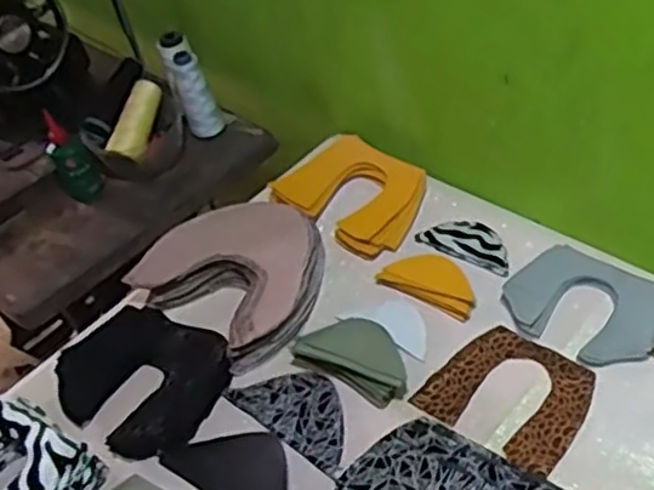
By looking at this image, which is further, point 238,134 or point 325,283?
point 238,134

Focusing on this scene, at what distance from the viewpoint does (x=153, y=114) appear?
3.473ft

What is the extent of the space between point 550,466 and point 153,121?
0.67 m

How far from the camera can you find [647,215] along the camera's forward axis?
75.4 centimetres

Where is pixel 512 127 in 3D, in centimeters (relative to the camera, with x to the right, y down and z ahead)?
(19.0, -11.9, 78.6)

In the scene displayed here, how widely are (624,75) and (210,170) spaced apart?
555mm

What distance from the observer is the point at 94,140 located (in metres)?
1.03

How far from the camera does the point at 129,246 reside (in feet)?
3.17

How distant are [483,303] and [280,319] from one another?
203 millimetres

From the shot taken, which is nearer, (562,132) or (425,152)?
(562,132)

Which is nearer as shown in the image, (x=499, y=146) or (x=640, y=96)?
(x=640, y=96)

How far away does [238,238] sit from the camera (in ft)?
2.83

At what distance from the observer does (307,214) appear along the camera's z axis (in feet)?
2.98

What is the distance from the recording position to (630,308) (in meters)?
0.73

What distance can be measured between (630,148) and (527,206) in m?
0.18

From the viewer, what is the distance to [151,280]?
0.84 m

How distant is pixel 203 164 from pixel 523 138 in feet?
1.45

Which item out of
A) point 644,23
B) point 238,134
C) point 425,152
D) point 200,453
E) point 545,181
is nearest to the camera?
point 644,23

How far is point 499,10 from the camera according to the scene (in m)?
0.71

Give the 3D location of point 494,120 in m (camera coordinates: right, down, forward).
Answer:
(0.174, -0.128, 0.801)

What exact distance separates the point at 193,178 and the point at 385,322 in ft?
1.22

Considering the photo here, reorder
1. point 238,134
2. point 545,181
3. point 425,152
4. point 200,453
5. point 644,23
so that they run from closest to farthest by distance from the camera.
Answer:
point 644,23 < point 200,453 < point 545,181 < point 425,152 < point 238,134

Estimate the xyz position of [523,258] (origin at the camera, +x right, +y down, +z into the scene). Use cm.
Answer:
(21.1, 1.5, 81.9)
